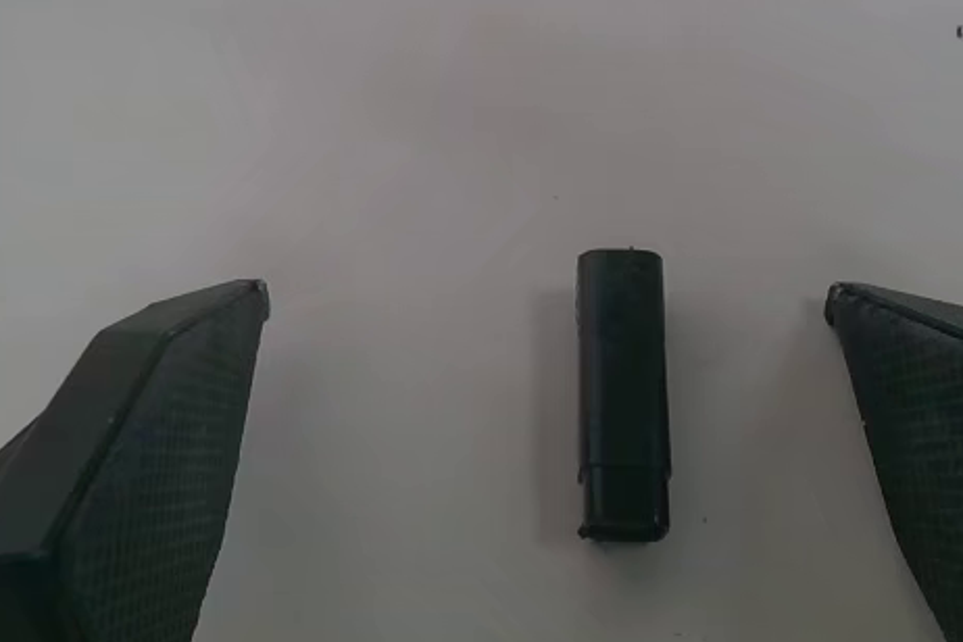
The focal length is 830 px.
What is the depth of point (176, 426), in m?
0.073
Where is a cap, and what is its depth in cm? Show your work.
Pixel: (622, 390)
Endpoints: (621, 248), (625, 540)
Apparent size = √((625 − 621)² + (540 − 248)²) = 292 px
True size ≈ 3.4 cm
Depth = focal length × true size ÷ apparent size = 830 × 3.4 ÷ 292 = 9.7 cm
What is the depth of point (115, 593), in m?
0.062
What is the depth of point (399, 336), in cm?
11.0
